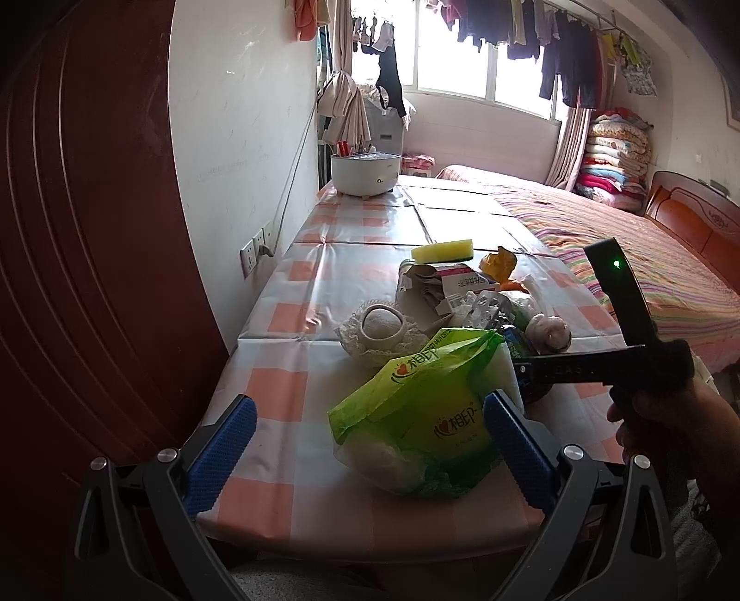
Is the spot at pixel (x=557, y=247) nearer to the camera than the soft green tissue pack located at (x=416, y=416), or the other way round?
Out of the soft green tissue pack located at (x=416, y=416) and the spot at pixel (x=557, y=247), closest to the camera is the soft green tissue pack located at (x=416, y=416).

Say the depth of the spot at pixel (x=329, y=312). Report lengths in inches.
In camera coordinates, the spot at pixel (x=329, y=312) has a depth of 13.3 inches.

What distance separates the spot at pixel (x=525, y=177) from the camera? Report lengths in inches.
Seen from the camera, the spot at pixel (x=525, y=177) lies at a depth of 96.4 inches.

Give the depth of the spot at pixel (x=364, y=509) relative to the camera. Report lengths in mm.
The camera sees the spot at pixel (x=364, y=509) at a depth of 163 millimetres.

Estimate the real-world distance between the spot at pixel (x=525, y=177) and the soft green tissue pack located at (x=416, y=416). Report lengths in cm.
The 3D distance between the spot at pixel (x=525, y=177) and the soft green tissue pack located at (x=416, y=416) comes to 319.2 centimetres.

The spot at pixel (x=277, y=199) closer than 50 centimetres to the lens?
nope

